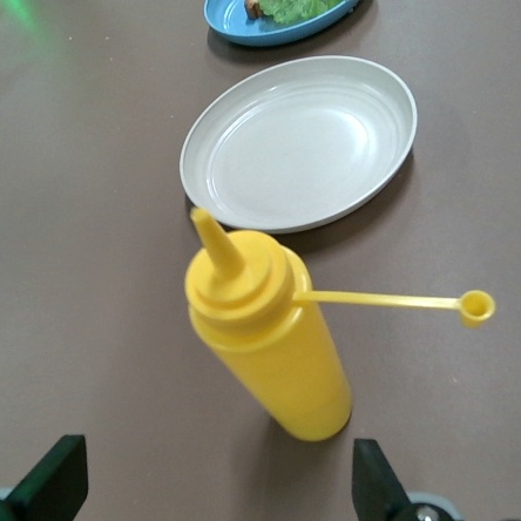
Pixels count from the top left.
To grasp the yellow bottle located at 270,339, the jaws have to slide right.
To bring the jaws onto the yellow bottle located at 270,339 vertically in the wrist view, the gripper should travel 4 centimeters up.
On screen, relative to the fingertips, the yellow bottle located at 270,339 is higher.
